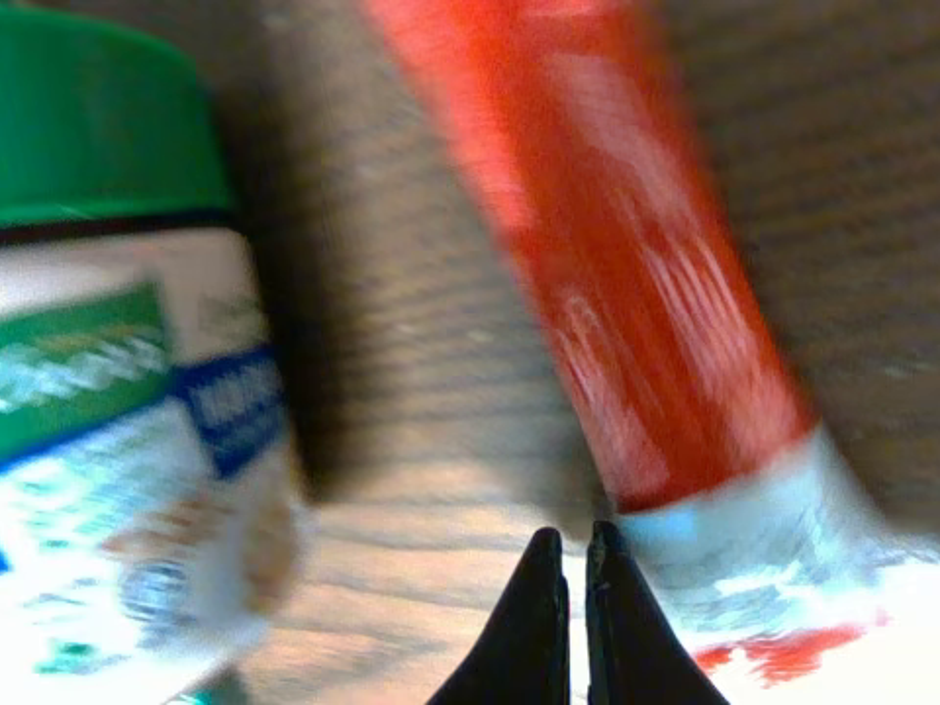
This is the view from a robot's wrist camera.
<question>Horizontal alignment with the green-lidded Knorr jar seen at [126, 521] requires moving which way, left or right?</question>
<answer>left</answer>
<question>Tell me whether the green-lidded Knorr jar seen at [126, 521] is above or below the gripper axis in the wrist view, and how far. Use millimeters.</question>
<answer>22 up</answer>
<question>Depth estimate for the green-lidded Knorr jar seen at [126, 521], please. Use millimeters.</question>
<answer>73</answer>
